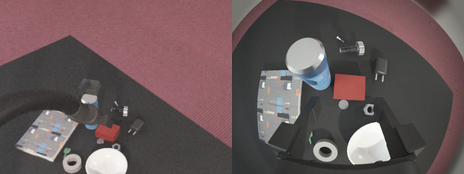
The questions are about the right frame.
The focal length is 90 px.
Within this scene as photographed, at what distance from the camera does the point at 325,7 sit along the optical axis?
0.927 ft

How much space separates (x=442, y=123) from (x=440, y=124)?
0.020 metres

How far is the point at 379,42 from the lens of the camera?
27.1 centimetres

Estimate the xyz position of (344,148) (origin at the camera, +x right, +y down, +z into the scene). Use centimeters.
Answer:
(-0.8, 15.5, 20.6)

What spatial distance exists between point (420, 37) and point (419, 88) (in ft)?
7.252

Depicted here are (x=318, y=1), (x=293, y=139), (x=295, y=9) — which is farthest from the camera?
(x=318, y=1)

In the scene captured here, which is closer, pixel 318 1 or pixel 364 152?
pixel 364 152

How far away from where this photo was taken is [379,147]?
8.27 inches

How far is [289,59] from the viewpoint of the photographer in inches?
3.77

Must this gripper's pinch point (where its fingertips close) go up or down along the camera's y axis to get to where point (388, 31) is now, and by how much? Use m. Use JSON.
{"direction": "up", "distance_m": 0.228}

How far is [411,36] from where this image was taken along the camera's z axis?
4.794 feet

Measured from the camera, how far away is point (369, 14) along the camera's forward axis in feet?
4.673

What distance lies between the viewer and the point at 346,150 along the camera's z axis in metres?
0.205

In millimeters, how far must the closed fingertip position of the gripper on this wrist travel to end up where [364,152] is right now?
171

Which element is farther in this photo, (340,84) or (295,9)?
(295,9)

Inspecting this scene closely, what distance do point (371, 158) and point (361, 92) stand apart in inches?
7.01

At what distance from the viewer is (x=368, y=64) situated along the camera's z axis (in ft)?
0.826

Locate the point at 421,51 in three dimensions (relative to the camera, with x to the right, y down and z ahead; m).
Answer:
(1.498, -0.725, 1.421)

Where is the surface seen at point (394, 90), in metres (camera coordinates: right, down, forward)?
(0.134, 0.009, 0.247)

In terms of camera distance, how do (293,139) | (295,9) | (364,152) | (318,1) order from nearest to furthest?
(293,139), (364,152), (295,9), (318,1)

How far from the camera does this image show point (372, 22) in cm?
28.7

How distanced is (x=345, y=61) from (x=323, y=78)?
0.115 meters

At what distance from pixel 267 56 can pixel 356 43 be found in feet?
0.957

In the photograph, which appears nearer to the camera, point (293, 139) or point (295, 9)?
point (293, 139)

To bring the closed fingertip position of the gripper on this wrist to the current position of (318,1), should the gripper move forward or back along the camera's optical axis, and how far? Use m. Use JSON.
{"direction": "forward", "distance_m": 1.255}

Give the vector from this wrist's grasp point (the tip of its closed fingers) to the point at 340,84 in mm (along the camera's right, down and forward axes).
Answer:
(-14, -30, 72)

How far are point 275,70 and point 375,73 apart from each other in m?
0.271
